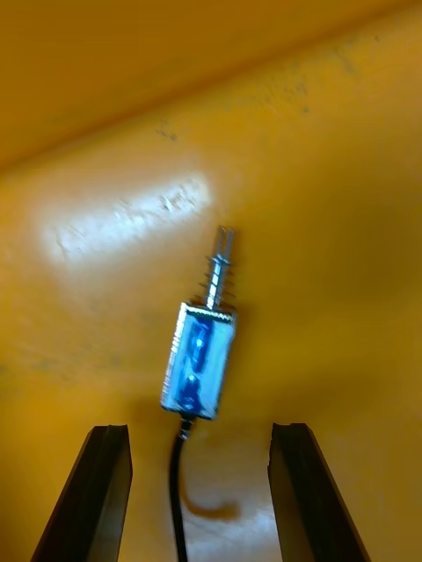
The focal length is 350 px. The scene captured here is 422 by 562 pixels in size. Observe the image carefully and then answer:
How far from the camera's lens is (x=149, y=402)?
0.367ft

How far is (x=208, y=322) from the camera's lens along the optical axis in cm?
9.3

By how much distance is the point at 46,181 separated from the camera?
0.11m

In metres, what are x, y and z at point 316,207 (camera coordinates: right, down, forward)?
(0.032, -0.019, 0.098)

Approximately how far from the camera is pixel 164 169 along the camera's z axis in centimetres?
10.2

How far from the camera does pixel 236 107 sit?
9.7cm

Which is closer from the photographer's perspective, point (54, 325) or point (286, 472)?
point (286, 472)

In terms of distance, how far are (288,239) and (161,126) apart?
0.163ft

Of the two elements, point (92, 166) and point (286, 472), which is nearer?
point (286, 472)

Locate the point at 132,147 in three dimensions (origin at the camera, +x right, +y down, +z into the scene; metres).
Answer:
(-0.021, -0.037, 0.102)

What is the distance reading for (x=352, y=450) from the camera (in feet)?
0.35

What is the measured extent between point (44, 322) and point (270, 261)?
75 millimetres

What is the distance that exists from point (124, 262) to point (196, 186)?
32 millimetres

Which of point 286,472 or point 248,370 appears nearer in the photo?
point 286,472

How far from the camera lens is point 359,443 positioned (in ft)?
0.35

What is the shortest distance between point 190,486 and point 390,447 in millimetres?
65

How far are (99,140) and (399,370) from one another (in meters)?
0.11

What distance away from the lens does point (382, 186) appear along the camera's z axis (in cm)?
9.6

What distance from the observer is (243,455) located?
11.0 centimetres

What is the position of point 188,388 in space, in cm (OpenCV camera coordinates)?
(-0.4, 3.2, 9.4)

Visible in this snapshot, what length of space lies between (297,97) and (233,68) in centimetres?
1.9
